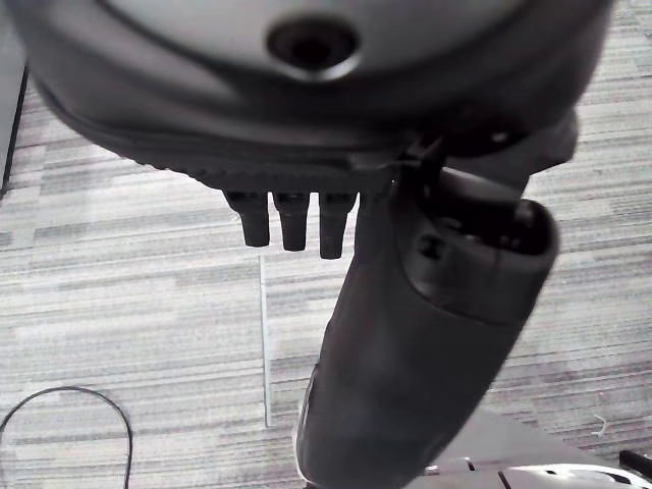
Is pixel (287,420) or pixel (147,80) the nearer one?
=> Pixel (147,80)
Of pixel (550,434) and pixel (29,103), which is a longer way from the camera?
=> Pixel (29,103)
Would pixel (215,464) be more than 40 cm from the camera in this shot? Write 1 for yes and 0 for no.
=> 1
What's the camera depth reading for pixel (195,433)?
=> 55.9 cm
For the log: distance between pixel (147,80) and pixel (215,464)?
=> 65.8 cm
